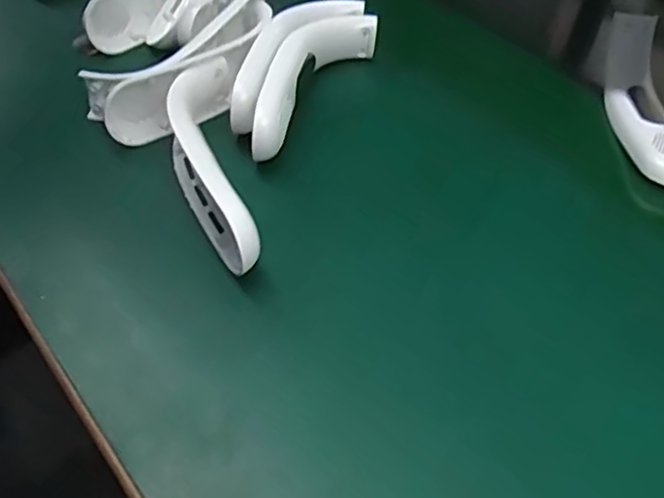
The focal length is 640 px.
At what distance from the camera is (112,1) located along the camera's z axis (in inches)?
22.42

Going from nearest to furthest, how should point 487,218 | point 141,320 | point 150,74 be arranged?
point 141,320
point 150,74
point 487,218

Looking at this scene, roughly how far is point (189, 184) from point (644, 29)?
1.508ft

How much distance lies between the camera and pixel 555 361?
54.7 cm

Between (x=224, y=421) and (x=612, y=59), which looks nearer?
(x=224, y=421)

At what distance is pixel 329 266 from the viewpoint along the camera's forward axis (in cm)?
48.0

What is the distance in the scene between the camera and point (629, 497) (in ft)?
1.725

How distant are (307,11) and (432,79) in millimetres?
141

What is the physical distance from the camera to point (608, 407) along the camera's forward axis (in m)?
0.539

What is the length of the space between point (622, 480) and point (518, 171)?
268 mm

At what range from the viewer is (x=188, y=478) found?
0.326m

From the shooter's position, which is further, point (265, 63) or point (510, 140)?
point (510, 140)

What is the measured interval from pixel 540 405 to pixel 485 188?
0.618ft

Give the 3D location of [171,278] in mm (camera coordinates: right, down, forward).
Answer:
(-105, 19, 421)

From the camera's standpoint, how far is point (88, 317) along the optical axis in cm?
39.7

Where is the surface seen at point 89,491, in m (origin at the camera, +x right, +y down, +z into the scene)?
(-0.302, 0.301, 0.815)

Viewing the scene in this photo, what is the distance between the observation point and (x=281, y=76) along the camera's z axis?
1.608ft

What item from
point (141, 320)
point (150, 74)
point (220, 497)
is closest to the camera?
point (220, 497)

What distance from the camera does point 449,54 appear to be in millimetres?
675

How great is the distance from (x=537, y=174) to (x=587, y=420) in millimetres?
211

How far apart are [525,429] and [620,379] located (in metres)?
0.090

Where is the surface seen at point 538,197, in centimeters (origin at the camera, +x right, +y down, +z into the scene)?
(17.8, -4.5, 54.8)

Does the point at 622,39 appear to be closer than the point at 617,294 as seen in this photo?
No
